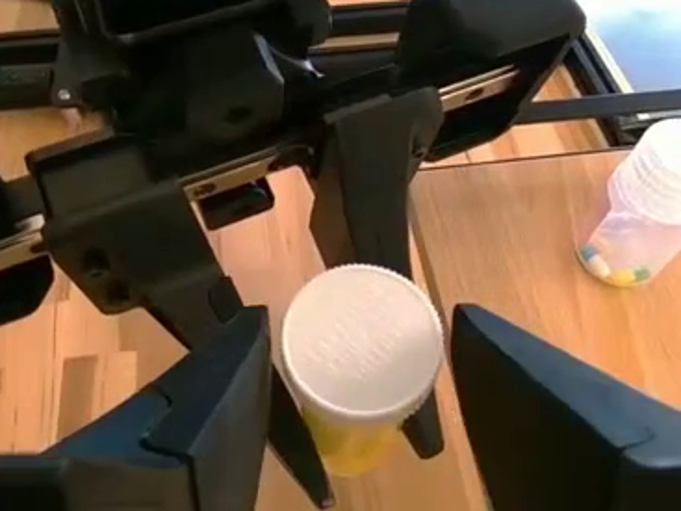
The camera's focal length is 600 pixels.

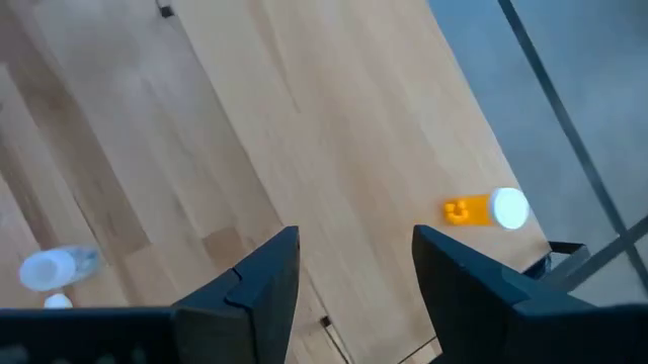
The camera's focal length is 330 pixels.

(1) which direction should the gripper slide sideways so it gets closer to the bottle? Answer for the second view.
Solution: Left
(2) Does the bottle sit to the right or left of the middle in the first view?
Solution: Right
